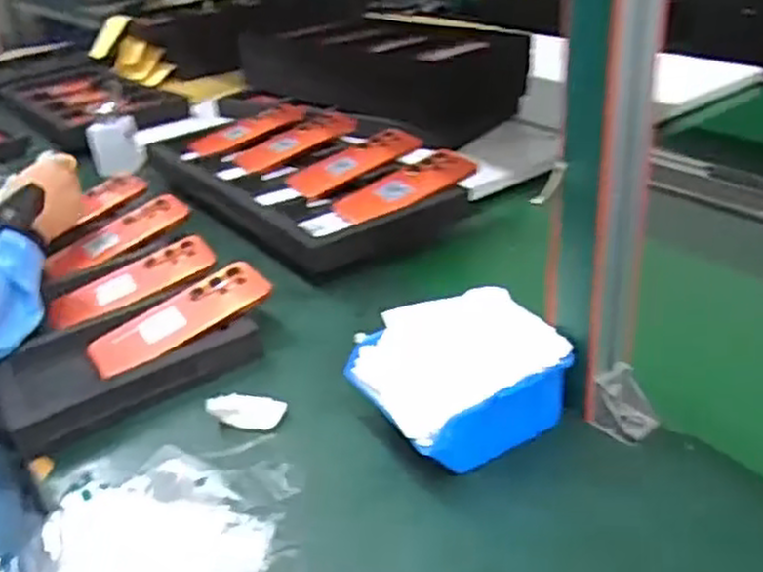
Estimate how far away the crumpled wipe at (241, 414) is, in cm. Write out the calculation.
Edge pixels: (204, 405), (285, 414)
Real span across the view ≈ 6.7 cm
Span in the image = √((285 − 204)² + (414 − 405)²) = 81 px
Focal length ≈ 770 px
Depth = focal length × real span / span in the image = 770 × 6.7 / 81 = 63.7 cm
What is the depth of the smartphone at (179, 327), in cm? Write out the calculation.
Edge pixels: (96, 368), (261, 273)
Real span across the view ≈ 18.1 cm
Span in the image = √((261 − 96)² + (368 − 273)²) = 190 px
Depth = focal length × real span / span in the image = 770 × 18.1 / 190 = 73.4 cm
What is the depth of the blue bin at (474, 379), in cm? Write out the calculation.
Edge pixels: (405, 305), (534, 438)
Real span across the view ≈ 14.5 cm
Span in the image = √((534 − 405)² + (438 − 305)²) = 185 px
Depth = focal length × real span / span in the image = 770 × 14.5 / 185 = 60.4 cm
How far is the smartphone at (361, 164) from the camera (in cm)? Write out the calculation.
Edge pixels: (296, 191), (410, 133)
Real span across the view ≈ 16.5 cm
Span in the image = √((410 − 296)² + (191 − 133)²) = 128 px
Depth = focal length × real span / span in the image = 770 × 16.5 / 128 = 99.3 cm
